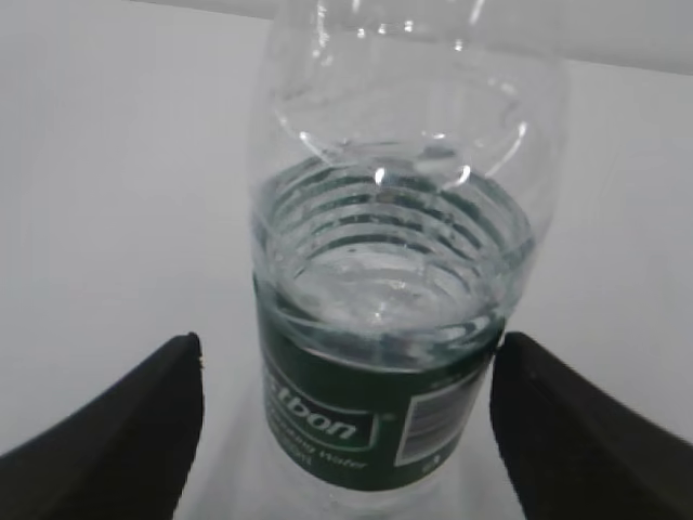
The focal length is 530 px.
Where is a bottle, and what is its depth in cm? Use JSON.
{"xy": [409, 118], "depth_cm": 33.3}
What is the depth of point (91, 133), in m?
0.298
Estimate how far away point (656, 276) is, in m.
0.235
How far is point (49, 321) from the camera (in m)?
0.200
